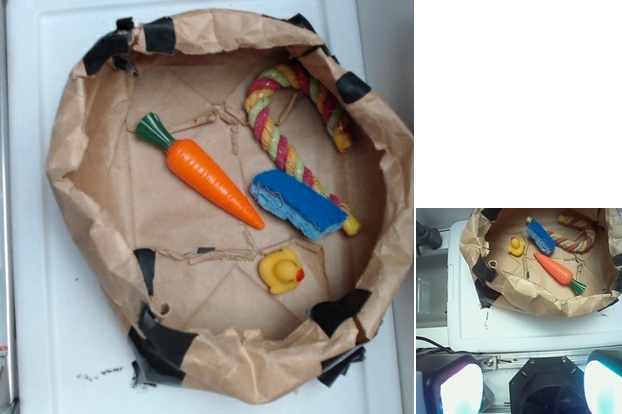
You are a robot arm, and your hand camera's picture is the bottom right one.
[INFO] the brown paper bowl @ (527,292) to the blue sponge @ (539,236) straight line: 158 mm
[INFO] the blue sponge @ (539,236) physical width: 30 mm
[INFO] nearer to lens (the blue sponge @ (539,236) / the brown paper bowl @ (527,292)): the brown paper bowl
